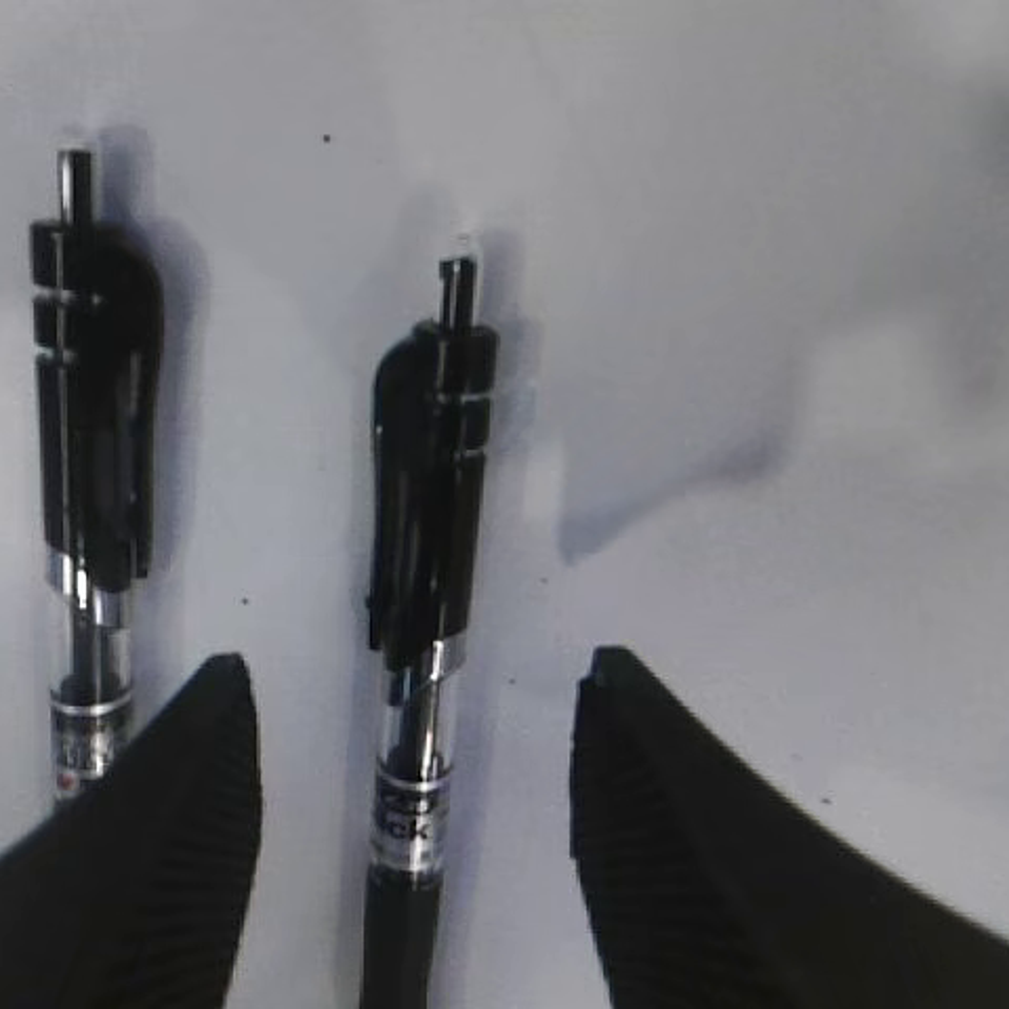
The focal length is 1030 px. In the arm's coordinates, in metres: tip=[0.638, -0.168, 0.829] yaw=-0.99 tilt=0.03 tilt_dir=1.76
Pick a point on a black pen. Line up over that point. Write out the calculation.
Black pen: pixel (431, 383)
Spot straight below the gripper: (411, 581)
Gap right in the picture ≈ 0.003 m
Gap up in the picture ≈ 0.028 m
Picture right, in the arm's axes = (cos(yaw), sin(yaw)) = (cos(-0.99), sin(-0.99)) = (0.549, -0.836)
Picture up, in the arm's axes = (-sin(yaw), cos(yaw)) = (0.836, 0.549)
Move = gap right × picture right + gap up × picture up = 0.003 × (0.549, -0.836) + 0.028 × (0.836, 0.549) = (0.025, 0.013) m
Goal = tip + move = (0.638, -0.168) + (0.025, 0.013) = (0.663, -0.155) m
Distance to move = √(0.025² + 0.013²) = 0.028 m
Lined up already (within 0.02 m)? 0.028 ≥ 0.02, so no
